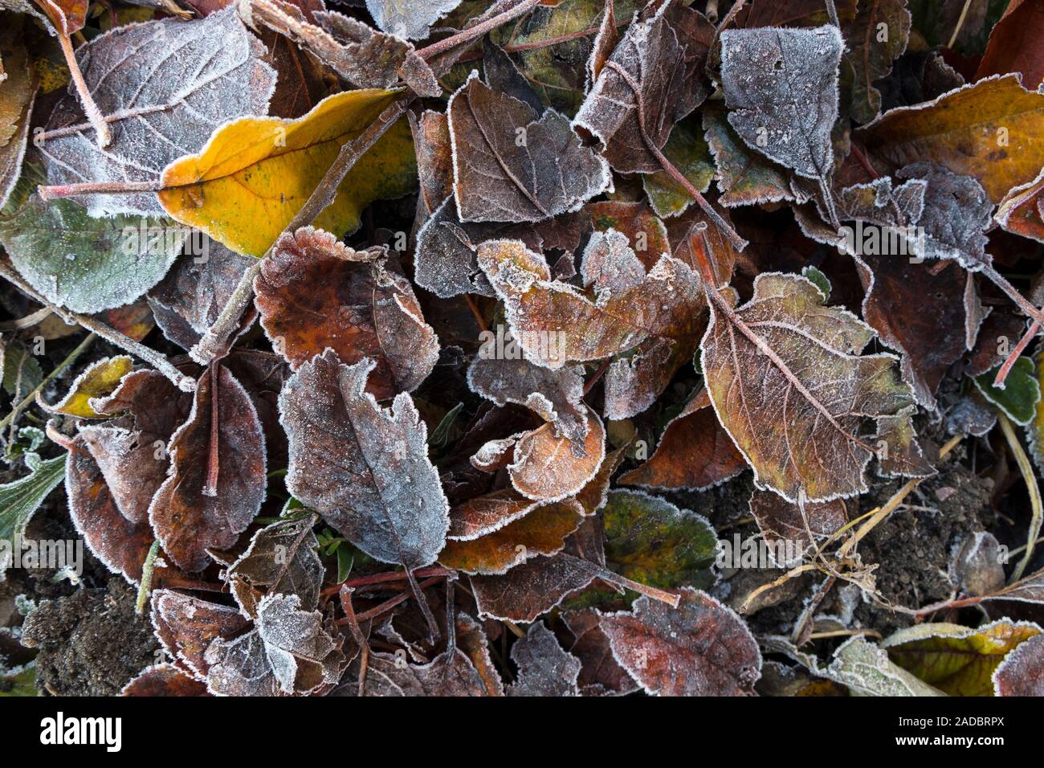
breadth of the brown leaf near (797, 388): 4.8 cm
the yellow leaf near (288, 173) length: 6.6 cm
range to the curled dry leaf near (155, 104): 31.0 cm
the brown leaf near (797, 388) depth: 31.9 cm
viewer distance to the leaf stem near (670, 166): 32.3 cm
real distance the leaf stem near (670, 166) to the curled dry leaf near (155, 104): 13.7 cm
